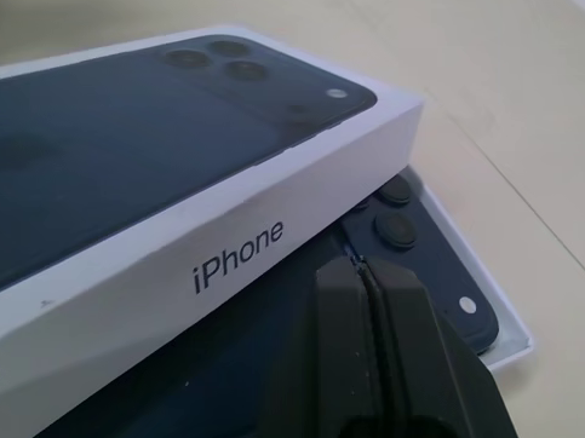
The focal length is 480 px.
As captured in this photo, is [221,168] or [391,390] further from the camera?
[221,168]

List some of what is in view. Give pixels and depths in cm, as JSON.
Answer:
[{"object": "white box", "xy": [503, 351], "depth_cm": 13.8}]

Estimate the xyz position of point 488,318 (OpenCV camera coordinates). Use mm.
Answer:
(57, 29, 135)

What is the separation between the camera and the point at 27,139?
4.46 inches

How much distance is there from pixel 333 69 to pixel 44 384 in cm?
12.7

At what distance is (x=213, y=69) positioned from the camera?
155mm

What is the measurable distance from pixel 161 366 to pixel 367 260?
0.168 feet

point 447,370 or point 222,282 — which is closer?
point 447,370

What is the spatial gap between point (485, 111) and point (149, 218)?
0.689 feet

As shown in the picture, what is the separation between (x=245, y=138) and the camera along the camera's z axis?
0.392 feet

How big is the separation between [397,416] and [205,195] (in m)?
0.060

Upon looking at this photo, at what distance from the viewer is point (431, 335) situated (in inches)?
2.56

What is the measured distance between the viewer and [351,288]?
77 mm

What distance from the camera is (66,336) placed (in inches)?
3.25

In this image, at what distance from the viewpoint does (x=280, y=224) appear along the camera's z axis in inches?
4.50

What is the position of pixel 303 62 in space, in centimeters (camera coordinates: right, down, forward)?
(0.4, -5.4, 16.7)

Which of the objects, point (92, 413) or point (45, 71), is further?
point (45, 71)

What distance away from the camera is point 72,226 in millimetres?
91
